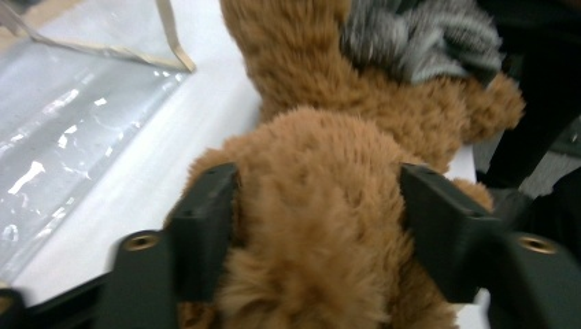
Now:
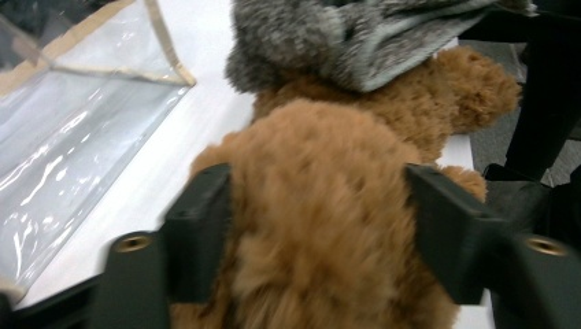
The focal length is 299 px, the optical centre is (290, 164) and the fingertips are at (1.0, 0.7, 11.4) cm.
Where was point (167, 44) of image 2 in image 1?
[170, 24]
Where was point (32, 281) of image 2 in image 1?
[16, 274]
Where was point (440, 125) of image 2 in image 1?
[449, 140]
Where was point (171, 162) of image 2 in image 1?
[171, 152]
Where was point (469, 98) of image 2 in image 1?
[479, 112]
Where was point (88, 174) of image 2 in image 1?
[77, 160]
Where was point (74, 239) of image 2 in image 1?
[63, 230]
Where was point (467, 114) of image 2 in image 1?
[474, 128]
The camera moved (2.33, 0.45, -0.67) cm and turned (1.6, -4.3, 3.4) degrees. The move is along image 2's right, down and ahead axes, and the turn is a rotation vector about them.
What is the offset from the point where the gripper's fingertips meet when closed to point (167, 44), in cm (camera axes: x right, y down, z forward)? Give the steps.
Match in image 1: (170, 24)
Lens distortion: small
Corrected for the turn = (170, 24) rotated by (-1.6, 4.3, -3.4) degrees = (189, 44)
Shift in x = 189 - 167 = 22 px
Pixels from centre = 189 - 290 = -101 px
Depth = (focal length × move right - pixels from centre × move ahead) / shift = (299 × 2.33 - (-101) × (-0.67)) / 22 = (696.67 - 67.67) / 22 = 629 / 22 = 28.6 cm
Right of the camera ≈ -11.9 cm
Down from the camera ≈ -11.6 cm
Offset = (right, down, depth) - fingertips = (-11.9, -11.6, 28.6) - (1.0, 0.7, 11.4) = (-12.9, -12.3, 17.2) cm
If I closed now, would that point be between the fingertips? no
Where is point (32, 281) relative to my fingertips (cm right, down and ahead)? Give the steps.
Match in image 1: (16, 274)
Lens distortion: small
Corrected for the turn = (16, 274) rotated by (-1.6, 4.3, -3.4) degrees = (59, 291)
Shift in x = 59 - 32 = 27 px
Pixels from centre = 59 - 290 = -231 px
Depth = (focal length × move right - pixels from centre × move ahead) / shift = (299 × 2.33 - (-231) × (-0.67)) / 27 = (696.67 - 154.77) / 27 = 541.9 / 27 = 20.1 cm
Right of the camera ≈ -17.6 cm
Down from the camera ≈ 8.0 cm
Offset = (right, down, depth) - fingertips = (-17.6, 8.0, 20.1) - (1.0, 0.7, 11.4) = (-18.6, 7.3, 8.7) cm
If I closed now, would that point be between the fingertips? no
